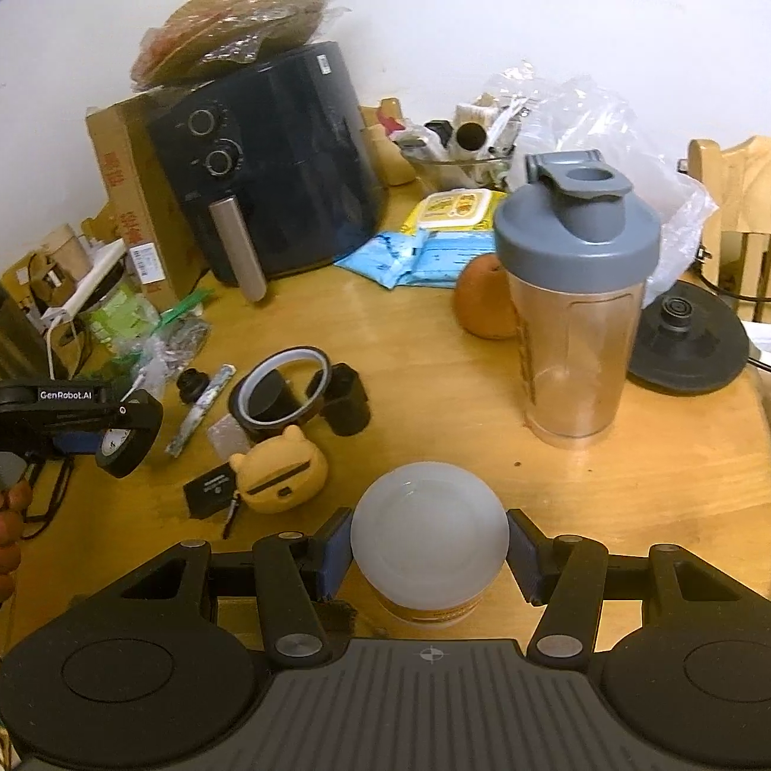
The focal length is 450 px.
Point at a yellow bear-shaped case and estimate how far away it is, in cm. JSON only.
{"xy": [282, 472], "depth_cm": 30.5}
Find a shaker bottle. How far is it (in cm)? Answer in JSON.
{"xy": [576, 239], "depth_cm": 18.4}
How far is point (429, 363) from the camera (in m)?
0.405
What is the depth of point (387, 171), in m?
0.650
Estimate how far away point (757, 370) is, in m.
0.328
